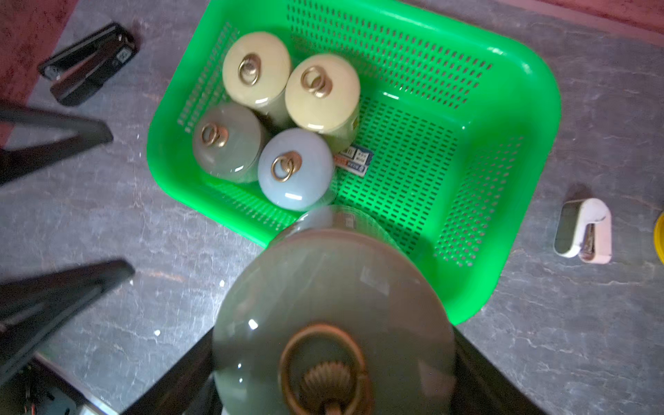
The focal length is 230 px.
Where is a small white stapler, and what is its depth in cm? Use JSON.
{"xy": [584, 231], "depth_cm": 25.9}
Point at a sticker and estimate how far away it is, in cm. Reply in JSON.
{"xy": [354, 160], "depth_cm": 32.3}
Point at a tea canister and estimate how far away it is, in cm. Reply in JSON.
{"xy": [332, 316], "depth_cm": 6.8}
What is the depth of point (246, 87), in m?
0.26
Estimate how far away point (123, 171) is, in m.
0.37
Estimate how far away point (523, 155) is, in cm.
21.3
